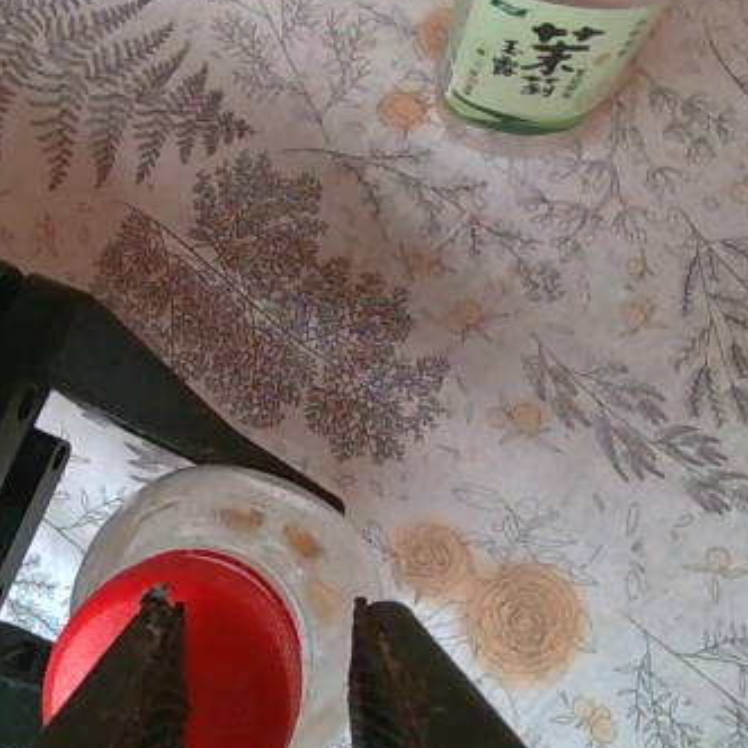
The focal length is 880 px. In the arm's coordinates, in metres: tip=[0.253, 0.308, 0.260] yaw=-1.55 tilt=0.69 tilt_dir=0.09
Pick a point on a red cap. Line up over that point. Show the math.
Red cap: at (242, 640)
Going straight down, the gripper lands at: (272, 646)
Offset right in the picture: about -0.003 m
Offset up in the picture: about 0.000 m
Picture right, in the arm's axes = (cos(yaw), sin(yaw)) = (cos(-1.55), sin(-1.55)) = (0.021, -1.000)
Picture up, in the arm's axes = (-sin(yaw), cos(yaw)) = (1.000, 0.021)
Move = offset right * picture right + offset up * picture up = -0.003 * (0.021, -1.000) + 0.000 * (1.000, 0.021) = (0.000, 0.003) m
Goal = tip + move = (0.253, 0.308) + (0.000, 0.003) = (0.253, 0.311) m
Length of the move = sqrt(0.000^2 + 0.003^2) = 0.003 m
Lined up already (within 0.02 m)? 0.003 < 0.02, so yes
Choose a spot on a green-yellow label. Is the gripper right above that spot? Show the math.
Green-yellow label: at (532, 59)
Going straight down, the gripper lands at: (272, 646)
Offset right in the picture: about 0.079 m
Offset up in the picture: about 0.164 m
Picture right, in the arm's axes = (cos(yaw), sin(yaw)) = (cos(-1.55), sin(-1.55)) = (0.021, -1.000)
Picture up, in the arm's axes = (-sin(yaw), cos(yaw)) = (1.000, 0.021)
Move = offset right * picture right + offset up * picture up = 0.079 * (0.021, -1.000) + 0.164 * (1.000, 0.021) = (0.166, -0.076) m
Goal = tip + move = (0.253, 0.308) + (0.166, -0.076) = (0.419, 0.232) m
Length of the move = sqrt(0.166^2 + (-0.076)^2) = 0.183 m
Lined up (within 0.02 m)? 0.183 >= 0.02, so no
